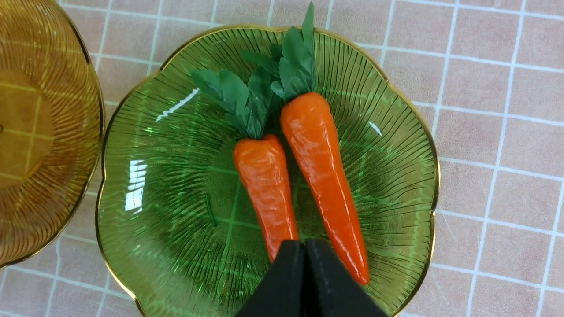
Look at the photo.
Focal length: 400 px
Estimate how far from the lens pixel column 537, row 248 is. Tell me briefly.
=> Roughly 304 millimetres from the viewpoint.
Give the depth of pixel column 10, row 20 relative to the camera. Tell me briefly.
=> The depth is 320 millimetres.
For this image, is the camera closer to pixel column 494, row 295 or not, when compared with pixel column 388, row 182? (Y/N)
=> Y
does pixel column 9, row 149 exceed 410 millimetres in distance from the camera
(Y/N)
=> N
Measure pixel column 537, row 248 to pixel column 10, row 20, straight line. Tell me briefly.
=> Around 449 millimetres.
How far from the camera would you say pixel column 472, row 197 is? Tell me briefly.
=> It's roughly 309 millimetres from the lens.
